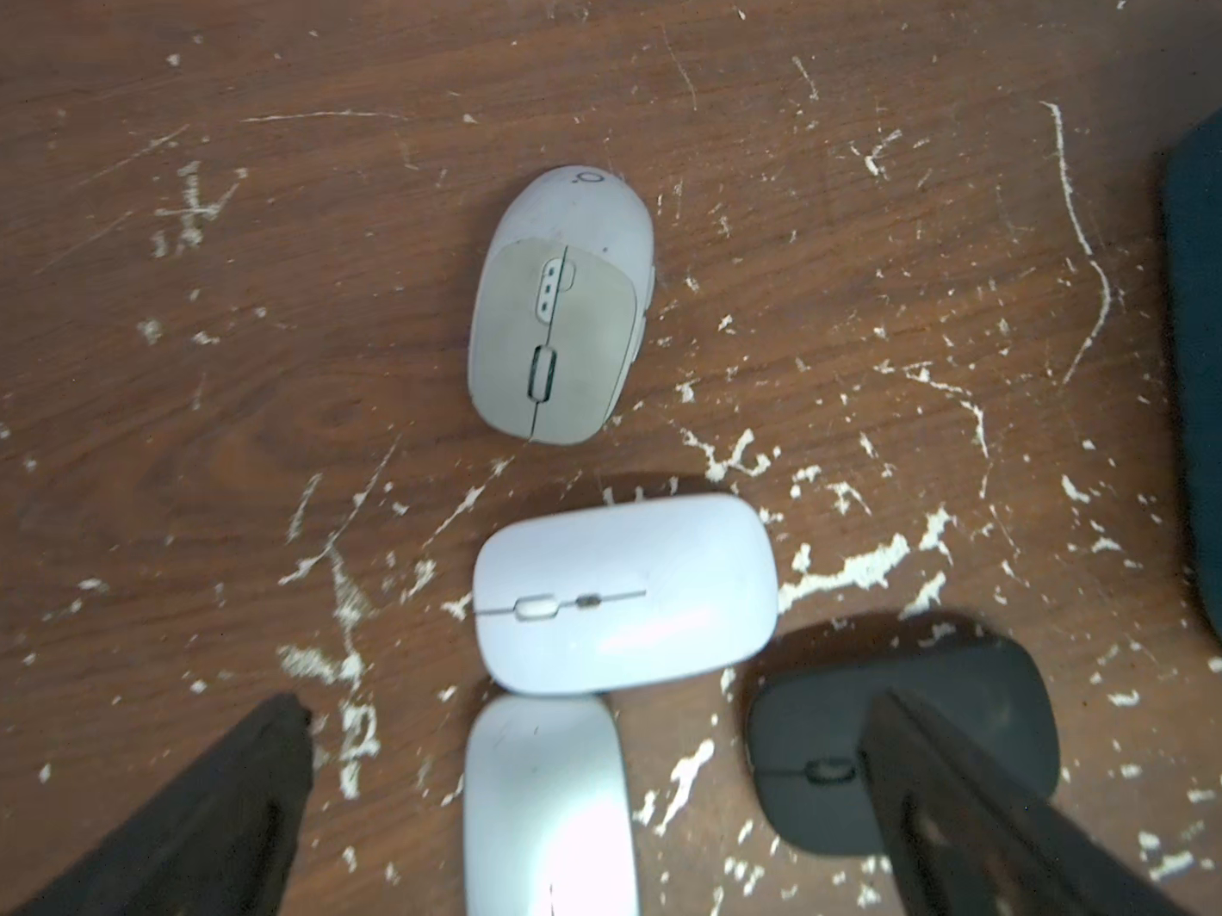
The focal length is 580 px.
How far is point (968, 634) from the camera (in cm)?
22.0
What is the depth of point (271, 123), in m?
0.25
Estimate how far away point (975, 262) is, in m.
0.24
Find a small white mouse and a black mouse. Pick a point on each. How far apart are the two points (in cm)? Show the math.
Small white mouse: at (548, 817), depth ≈ 18.7 cm
Black mouse: at (978, 681), depth ≈ 19.8 cm
Gap across the image ≈ 15.1 cm
Depth gap = 19.8 − 18.7 = 1.1 cm
Total distance = √(gap across the image² + depth gap²) = √(15.1² + 1.1²) = 15.1 cm
